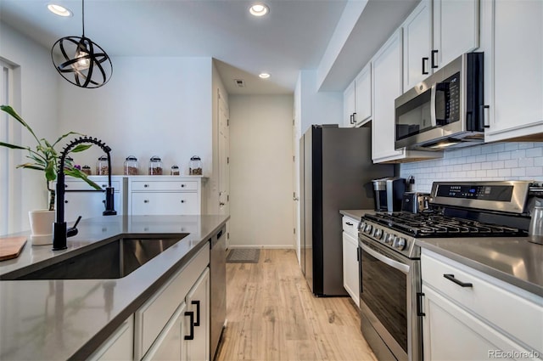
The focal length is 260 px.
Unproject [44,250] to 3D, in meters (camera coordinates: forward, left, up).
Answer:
(1.06, 0.91, -0.28)

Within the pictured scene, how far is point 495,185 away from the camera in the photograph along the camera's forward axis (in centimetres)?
147

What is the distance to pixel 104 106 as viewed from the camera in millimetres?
3406

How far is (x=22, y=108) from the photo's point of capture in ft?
9.49

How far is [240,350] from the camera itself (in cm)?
185

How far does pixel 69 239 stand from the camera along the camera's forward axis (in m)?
1.27

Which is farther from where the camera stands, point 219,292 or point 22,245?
point 219,292

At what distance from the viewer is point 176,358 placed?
97cm

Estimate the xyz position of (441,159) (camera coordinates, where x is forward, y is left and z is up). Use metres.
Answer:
(2.03, -1.31, 0.16)

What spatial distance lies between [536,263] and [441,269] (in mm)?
313

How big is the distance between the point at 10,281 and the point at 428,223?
179cm

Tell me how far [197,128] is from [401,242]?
2.80 meters

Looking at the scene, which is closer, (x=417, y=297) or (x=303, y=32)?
(x=417, y=297)

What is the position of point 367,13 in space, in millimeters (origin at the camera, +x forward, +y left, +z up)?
(1914, -700, 1215)

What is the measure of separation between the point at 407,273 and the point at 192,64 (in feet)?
11.0

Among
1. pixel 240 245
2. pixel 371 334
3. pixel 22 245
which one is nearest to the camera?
pixel 22 245

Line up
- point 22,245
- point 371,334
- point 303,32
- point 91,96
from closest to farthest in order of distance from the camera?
1. point 22,245
2. point 371,334
3. point 303,32
4. point 91,96

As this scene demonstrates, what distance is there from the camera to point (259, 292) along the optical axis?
283 cm

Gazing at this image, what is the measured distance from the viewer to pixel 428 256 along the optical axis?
121 cm

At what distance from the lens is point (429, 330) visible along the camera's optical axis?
1193 mm

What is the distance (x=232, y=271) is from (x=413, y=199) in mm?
2409

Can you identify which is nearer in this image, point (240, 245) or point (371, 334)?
point (371, 334)

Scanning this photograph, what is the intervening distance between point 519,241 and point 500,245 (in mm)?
144
